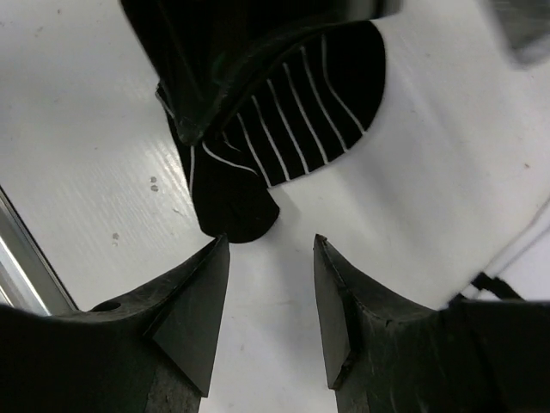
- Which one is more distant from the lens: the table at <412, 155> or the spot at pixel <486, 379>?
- The table at <412, 155>
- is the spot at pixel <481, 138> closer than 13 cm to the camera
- Nope
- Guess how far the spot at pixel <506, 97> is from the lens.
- Around 19.7 cm
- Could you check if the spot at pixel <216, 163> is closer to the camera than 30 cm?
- Yep
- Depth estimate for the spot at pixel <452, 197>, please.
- Around 20.1 cm
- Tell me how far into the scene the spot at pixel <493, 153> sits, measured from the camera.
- Around 19.9 cm
